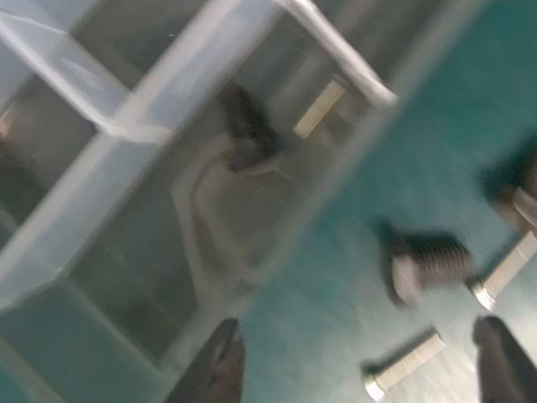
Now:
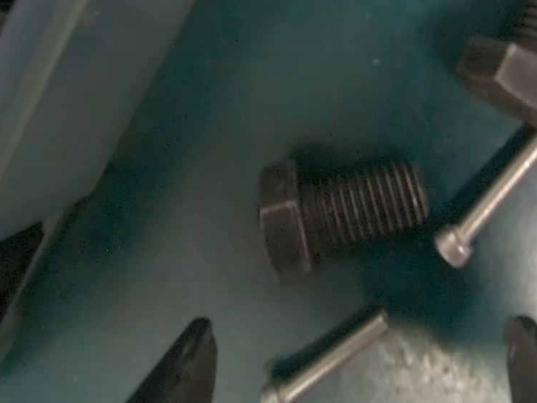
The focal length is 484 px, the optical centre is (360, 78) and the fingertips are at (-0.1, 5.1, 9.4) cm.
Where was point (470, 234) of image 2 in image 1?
[491, 290]
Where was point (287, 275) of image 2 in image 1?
[400, 305]
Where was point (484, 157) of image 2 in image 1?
[498, 248]
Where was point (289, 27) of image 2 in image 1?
[405, 165]
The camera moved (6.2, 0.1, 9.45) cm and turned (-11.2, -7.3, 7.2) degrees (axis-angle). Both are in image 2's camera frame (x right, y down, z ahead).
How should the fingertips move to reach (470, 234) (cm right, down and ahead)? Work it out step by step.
Same point in image 1: (491, 290)
Lens distortion: small
Without the rotation = (491, 290) rotated by (11.2, 7.3, -7.2) degrees = (569, 171)
Parallax in x = 569 - 470 = 99 px
Pixels from centre = 569 - 360 = 209 px
Depth = (focal length × move right - pixels from centre × move ahead) / parallax = (484 × 6.2 - 209 × 9.45) / 99 = (3000.8 - 1975.05) / 99 = 1025.75 / 99 = 10.4 cm
Right of the camera ≈ 2.4 cm
Down from the camera ≈ 3.1 cm
From the fingertips = (right, down, depth) - fingertips = (2.4, 3.1, 10.4) - (-0.1, 5.1, 9.4) = (2.5, -2.0, 1.0) cm
Between the fingers? no
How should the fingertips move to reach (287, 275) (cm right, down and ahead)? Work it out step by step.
Same point in image 1: (400, 305)
Lens distortion: small
Without the rotation = (400, 305) rotated by (11.2, 7.3, -7.2) degrees = (480, 192)
Parallax in x = 480 - 287 = 193 px
Pixels from centre = 480 - 360 = 120 px
Depth = (focal length × move right - pixels from centre × move ahead) / parallax = (484 × 6.2 - 120 × 9.45) / 193 = (3000.8 - 1134) / 193 = 1866.8 / 193 = 9.7 cm
Right of the camera ≈ -1.5 cm
Down from the camera ≈ 3.7 cm
From the fingertips = (right, down, depth) - fingertips = (-1.5, 3.7, 9.7) - (-0.1, 5.1, 9.4) = (-1.4, -1.4, 0.3) cm
Between the fingers? maybe
